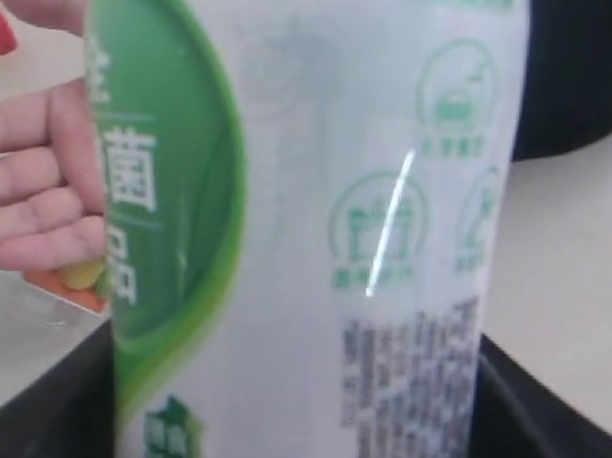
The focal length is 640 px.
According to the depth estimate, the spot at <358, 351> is 7.4cm from the camera.
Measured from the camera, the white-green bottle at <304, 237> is 7.1cm away.
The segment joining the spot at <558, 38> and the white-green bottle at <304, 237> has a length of 34.9cm.
